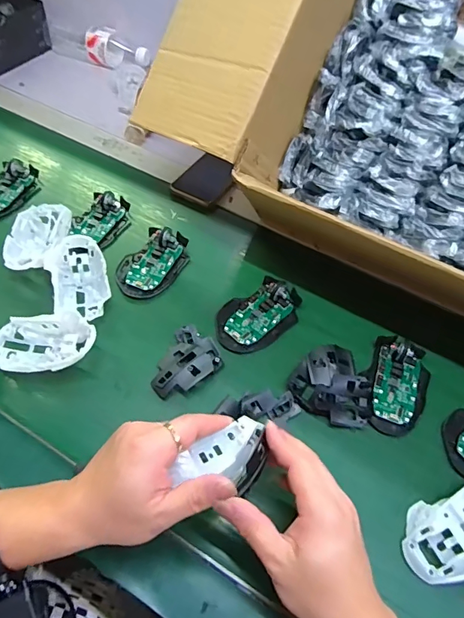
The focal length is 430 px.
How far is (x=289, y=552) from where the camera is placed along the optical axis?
311mm

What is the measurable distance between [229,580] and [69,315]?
302 millimetres

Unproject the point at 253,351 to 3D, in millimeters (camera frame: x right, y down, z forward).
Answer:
(25, 49, 498)

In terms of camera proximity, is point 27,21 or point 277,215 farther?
point 27,21

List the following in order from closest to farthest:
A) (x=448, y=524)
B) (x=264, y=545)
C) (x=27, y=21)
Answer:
(x=264, y=545) → (x=448, y=524) → (x=27, y=21)

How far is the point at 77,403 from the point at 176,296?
170mm

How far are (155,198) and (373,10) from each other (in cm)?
37.9

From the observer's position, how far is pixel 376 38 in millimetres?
549

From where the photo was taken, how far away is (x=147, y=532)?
0.311 meters

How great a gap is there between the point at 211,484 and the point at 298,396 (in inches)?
7.05

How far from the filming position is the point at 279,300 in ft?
1.736

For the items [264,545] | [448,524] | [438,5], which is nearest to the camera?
[264,545]

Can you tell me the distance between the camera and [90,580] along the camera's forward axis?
505mm

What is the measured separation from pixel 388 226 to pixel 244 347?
24.9 cm

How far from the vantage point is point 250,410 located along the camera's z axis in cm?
44.4

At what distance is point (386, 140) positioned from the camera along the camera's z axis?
546 mm

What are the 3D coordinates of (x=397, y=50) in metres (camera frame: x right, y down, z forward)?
(0.207, -0.322, 0.536)

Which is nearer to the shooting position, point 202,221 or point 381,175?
point 381,175

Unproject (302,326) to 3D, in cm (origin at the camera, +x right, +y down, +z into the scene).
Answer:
(8.6, 2.2, 52.5)

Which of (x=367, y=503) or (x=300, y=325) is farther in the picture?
(x=300, y=325)

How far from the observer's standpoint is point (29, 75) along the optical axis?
82.6 cm

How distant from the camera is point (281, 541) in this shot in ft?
1.038

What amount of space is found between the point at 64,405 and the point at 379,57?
0.559 meters
